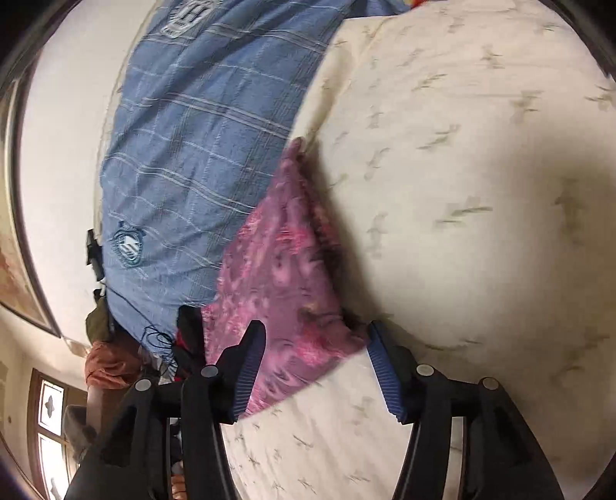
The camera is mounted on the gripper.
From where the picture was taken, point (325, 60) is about 24.9 centimeters away.
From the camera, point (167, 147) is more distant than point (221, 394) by 27.5 centimeters.
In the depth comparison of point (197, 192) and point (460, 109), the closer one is point (460, 109).
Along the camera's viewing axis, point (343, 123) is 21.4 centimeters out.
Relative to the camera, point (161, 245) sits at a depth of 46.0 centimeters.
